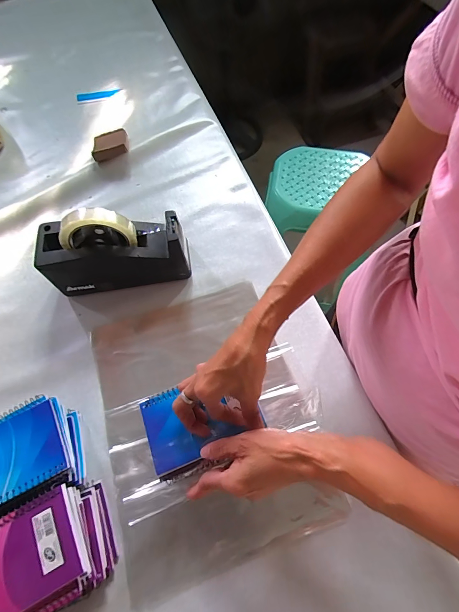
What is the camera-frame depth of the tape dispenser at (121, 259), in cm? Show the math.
Opposite edges: (33, 262), (188, 247)
Physical size parallel to the image plane ~ 23.1 cm
Size in the image = sqrt((188 - 33)**2 + (262 - 247)**2) = 156 px
Focal length ~ 310 px
Distance = focal length * physical size / size in the image = 310 * 23.1 / 156 = 45.9 cm
